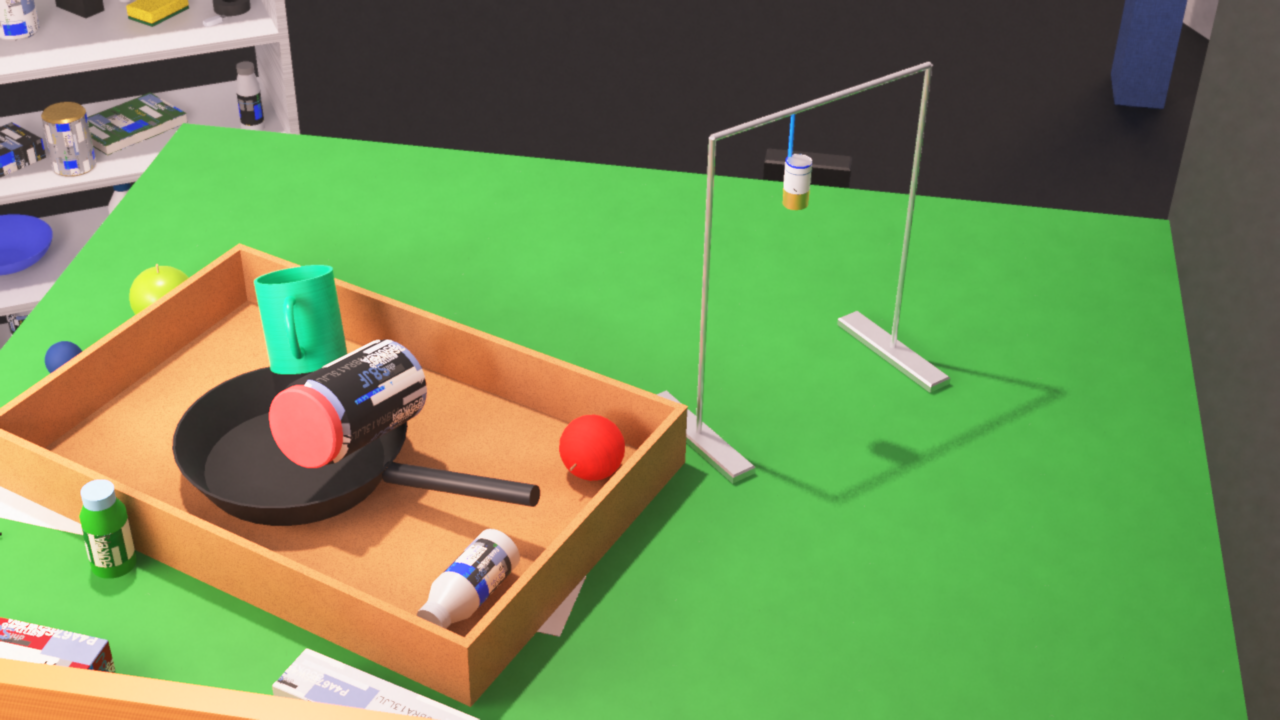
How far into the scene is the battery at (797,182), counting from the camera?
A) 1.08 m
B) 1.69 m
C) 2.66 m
B)
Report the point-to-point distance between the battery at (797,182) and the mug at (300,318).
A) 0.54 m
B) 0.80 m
A)
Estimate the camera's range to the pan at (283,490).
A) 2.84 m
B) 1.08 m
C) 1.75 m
C)
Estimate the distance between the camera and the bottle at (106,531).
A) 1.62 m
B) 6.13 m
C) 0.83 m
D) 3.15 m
A)
